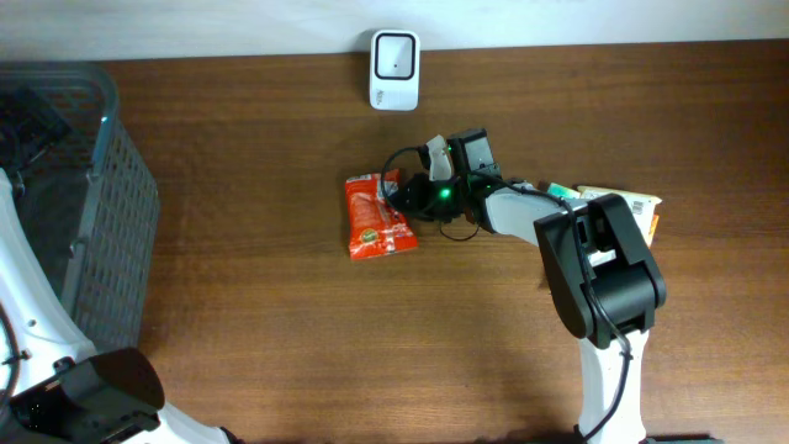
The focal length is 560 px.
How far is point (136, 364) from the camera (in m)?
0.49
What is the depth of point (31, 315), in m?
0.41
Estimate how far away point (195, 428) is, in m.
0.63
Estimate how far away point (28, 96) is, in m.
0.62
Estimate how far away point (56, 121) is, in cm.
62.6
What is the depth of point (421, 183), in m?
0.88
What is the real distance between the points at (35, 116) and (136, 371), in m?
0.33
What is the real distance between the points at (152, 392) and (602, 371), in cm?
44.1
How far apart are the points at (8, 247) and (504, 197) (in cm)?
52.0
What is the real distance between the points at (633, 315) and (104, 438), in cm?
49.3
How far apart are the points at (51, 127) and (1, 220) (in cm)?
23.3
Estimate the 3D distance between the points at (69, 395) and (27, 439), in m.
0.05
